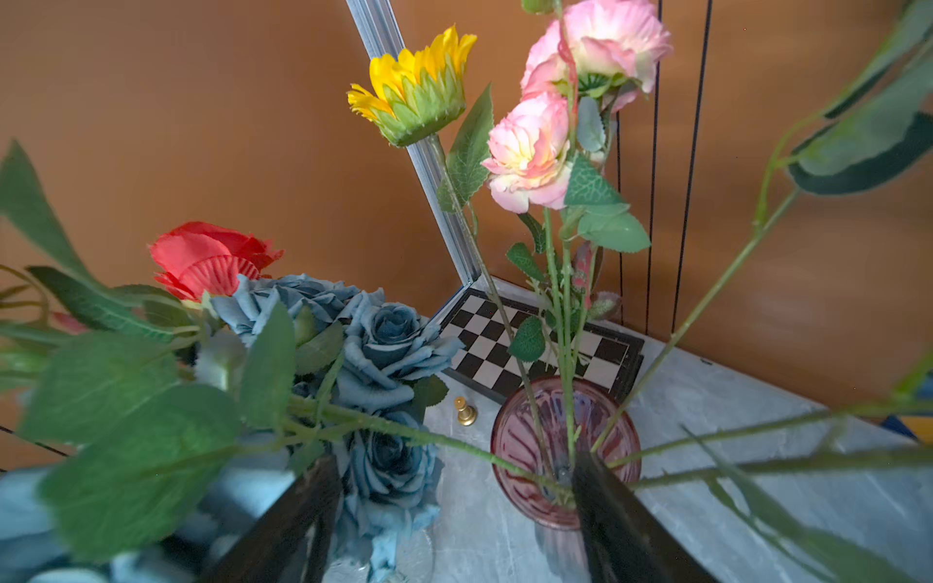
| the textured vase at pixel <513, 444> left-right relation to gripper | right |
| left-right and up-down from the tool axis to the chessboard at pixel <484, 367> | right 40 millimetres; down 247 millimetres |
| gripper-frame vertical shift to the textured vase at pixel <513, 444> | down 123 millimetres |
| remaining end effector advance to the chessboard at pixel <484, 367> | 339 millimetres |
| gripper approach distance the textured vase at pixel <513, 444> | 109 millimetres |
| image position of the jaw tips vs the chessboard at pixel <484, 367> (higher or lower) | lower |
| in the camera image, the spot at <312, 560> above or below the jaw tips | below |
